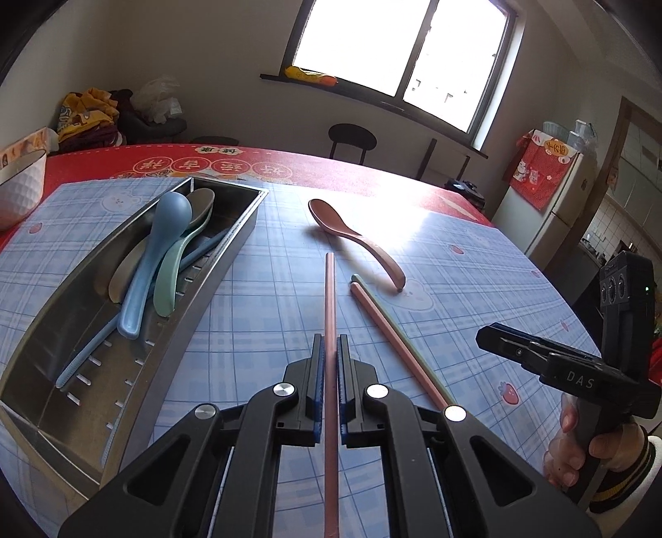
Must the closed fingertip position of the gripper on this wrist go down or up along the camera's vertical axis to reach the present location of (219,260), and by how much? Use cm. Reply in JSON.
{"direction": "up", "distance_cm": 4.4}

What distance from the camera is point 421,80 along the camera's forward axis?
1.146m

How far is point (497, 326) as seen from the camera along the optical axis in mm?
167

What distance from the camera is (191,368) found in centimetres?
13.1

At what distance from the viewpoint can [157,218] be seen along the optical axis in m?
0.165

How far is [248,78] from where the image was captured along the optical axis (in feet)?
2.830

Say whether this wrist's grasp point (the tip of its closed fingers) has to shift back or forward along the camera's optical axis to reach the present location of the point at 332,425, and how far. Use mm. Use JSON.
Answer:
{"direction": "back", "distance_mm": 36}

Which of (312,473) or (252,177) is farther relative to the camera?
(252,177)

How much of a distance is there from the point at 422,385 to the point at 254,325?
0.426 ft

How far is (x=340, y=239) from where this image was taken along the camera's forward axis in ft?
0.946

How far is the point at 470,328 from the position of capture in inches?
9.18

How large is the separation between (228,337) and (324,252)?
0.137 m

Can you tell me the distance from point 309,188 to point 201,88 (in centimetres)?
100.1

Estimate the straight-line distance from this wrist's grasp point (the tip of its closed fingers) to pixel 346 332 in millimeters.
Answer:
61

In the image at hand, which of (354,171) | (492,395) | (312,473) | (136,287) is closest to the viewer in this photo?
(312,473)

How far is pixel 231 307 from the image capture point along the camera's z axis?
0.577 feet

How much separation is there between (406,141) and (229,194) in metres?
1.367

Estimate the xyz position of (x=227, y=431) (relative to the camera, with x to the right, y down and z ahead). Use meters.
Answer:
(-0.030, 0.046, 0.061)

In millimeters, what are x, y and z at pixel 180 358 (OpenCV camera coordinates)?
(-88, 49, 128)

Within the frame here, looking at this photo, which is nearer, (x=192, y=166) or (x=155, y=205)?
(x=155, y=205)

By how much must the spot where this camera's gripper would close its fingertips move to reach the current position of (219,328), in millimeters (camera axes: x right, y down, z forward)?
(-74, 2, 29)

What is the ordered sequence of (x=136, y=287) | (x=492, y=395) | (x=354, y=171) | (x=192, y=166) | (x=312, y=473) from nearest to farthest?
(x=312, y=473) → (x=136, y=287) → (x=492, y=395) → (x=192, y=166) → (x=354, y=171)

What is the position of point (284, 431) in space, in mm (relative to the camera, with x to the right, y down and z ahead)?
(-13, 45, 63)

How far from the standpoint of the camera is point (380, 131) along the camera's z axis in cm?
121.3

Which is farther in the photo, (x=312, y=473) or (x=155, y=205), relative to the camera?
(x=155, y=205)

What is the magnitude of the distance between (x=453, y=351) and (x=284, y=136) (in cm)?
122.0

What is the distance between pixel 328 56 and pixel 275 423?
58.93 inches
